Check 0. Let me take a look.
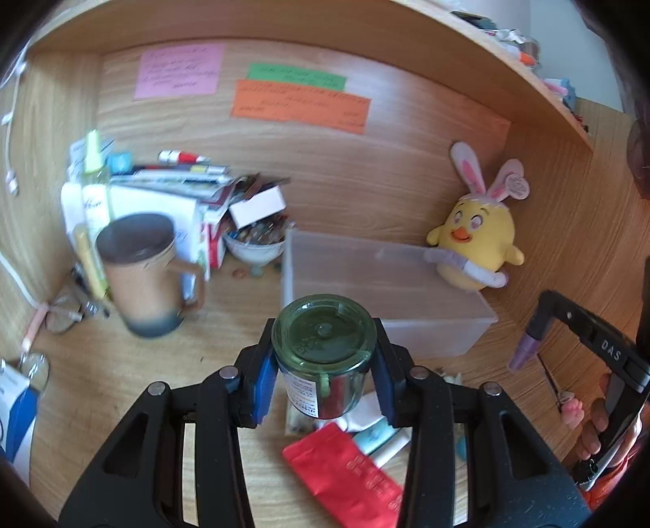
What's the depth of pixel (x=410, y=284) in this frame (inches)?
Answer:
Approximately 16.1 inches
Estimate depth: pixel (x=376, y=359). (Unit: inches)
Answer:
Approximately 3.7 inches
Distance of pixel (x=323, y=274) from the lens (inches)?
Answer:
Approximately 14.7 inches
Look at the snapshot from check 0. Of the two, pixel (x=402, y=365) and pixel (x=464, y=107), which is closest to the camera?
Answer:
Pixel (x=402, y=365)
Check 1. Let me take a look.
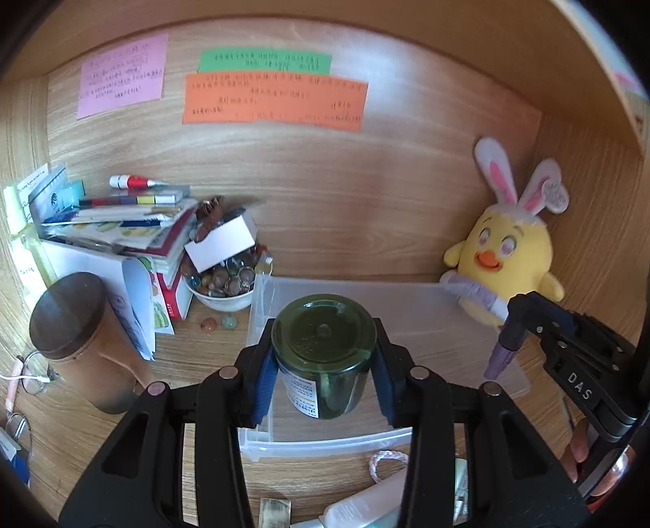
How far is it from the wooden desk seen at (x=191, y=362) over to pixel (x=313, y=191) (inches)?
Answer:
Approximately 9.7 inches
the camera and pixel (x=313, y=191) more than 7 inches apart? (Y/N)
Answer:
Y
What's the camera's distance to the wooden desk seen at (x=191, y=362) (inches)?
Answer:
Approximately 8.9 inches
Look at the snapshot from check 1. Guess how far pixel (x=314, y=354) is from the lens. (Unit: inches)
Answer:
Approximately 3.6 inches
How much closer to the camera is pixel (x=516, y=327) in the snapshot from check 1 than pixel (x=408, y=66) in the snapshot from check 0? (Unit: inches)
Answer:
5.2 inches
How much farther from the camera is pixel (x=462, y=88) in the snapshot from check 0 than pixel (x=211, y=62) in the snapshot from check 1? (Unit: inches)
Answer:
4.8 inches
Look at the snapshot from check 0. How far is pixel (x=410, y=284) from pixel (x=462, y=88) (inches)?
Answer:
Approximately 14.5 inches
